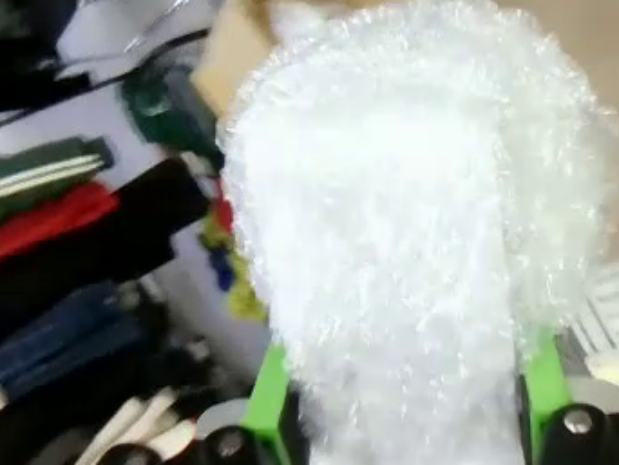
Operator: Is the distance from the camera to the surface at [552, 149] greater than the distance to the surface at [230, 277]?
Robot: nope
Operator: does the surface at [6, 172] sit closer to the lens than the surface at [417, 165] does
Robot: nope
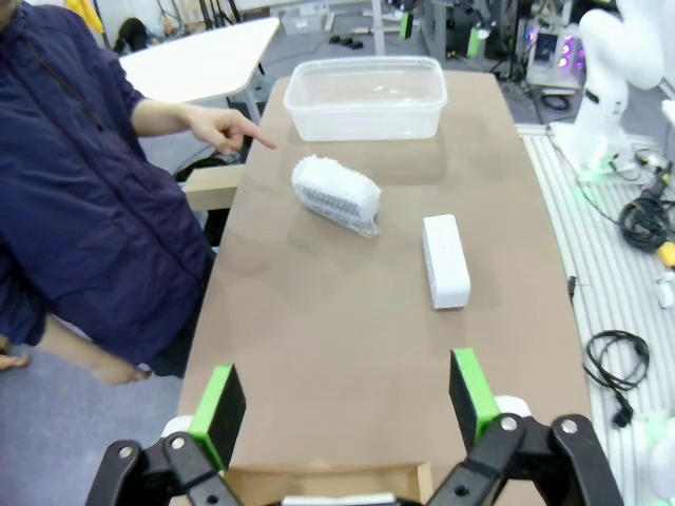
Operator: Is the distance from the camera to the surface at [124, 236] greater than the distance to the surface at [135, 65]?
Robot: nope
Operator: does the surface at [625, 169] sit closer to the lens than the surface at [179, 161] does
Robot: yep
